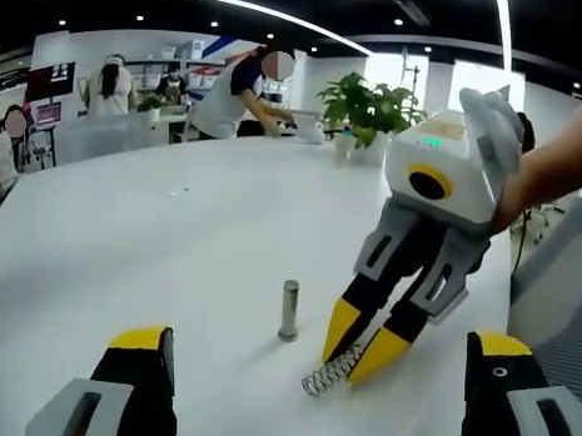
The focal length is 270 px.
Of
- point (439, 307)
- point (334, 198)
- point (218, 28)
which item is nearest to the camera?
point (439, 307)

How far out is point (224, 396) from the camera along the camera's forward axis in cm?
15.4

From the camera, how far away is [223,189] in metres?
0.552

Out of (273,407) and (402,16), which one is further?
(402,16)

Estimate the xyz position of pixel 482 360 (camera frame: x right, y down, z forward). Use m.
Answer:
(0.066, 0.053, 0.066)

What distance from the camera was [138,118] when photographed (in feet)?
3.137

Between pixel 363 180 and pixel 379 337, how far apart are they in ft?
1.959

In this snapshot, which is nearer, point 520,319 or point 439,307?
point 439,307

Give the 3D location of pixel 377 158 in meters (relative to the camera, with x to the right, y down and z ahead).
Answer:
(0.306, -0.216, 0.896)

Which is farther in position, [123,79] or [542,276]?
[123,79]

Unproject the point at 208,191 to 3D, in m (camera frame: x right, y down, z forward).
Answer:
(-0.173, -0.053, 0.532)

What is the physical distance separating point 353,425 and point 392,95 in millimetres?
906

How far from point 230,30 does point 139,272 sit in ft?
18.994

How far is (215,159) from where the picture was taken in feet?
2.670

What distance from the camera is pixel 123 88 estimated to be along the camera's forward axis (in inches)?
65.95

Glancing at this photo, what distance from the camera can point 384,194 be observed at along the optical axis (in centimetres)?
60.2

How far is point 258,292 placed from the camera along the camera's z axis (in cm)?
26.4

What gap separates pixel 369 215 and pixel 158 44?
5255 mm

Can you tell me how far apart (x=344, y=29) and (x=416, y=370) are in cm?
613.8

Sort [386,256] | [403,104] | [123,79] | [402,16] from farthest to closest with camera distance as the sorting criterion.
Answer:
[402,16], [123,79], [403,104], [386,256]

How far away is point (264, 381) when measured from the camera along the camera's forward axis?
0.169m

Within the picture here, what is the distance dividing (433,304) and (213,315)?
0.187m

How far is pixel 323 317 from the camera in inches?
9.31
